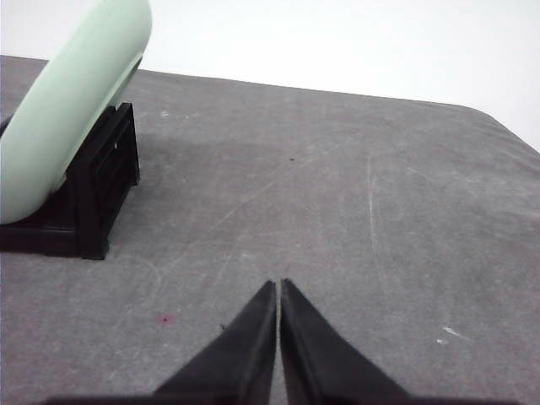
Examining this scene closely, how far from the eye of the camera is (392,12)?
632 mm

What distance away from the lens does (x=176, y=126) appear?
492mm

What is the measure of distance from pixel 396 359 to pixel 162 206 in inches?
9.03

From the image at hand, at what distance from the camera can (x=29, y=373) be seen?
0.206 metres

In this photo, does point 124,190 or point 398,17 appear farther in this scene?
point 398,17

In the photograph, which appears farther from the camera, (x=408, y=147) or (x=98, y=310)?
(x=408, y=147)

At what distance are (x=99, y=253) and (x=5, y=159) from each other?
103mm

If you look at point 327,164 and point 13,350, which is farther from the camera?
point 327,164

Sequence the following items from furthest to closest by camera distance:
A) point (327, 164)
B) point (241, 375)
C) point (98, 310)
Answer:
1. point (327, 164)
2. point (98, 310)
3. point (241, 375)

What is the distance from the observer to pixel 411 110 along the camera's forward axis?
66.5 cm

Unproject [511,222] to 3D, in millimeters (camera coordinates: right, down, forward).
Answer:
(240, 21, 394)

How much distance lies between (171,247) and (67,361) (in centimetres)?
10.8

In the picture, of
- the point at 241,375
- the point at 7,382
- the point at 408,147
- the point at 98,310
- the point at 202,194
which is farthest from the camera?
the point at 408,147

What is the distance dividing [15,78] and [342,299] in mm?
581

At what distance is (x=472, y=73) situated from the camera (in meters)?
0.681

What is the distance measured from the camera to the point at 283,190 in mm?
394

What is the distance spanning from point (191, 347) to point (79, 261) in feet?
0.366

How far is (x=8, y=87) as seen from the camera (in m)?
0.535

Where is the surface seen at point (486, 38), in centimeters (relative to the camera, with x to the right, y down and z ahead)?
(35.5, -27.7, 65.1)

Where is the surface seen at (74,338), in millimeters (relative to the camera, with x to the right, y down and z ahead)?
(-120, 81, 227)

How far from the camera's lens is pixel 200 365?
0.247 feet

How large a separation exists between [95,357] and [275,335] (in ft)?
0.525

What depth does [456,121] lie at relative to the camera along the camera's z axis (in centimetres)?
65.0
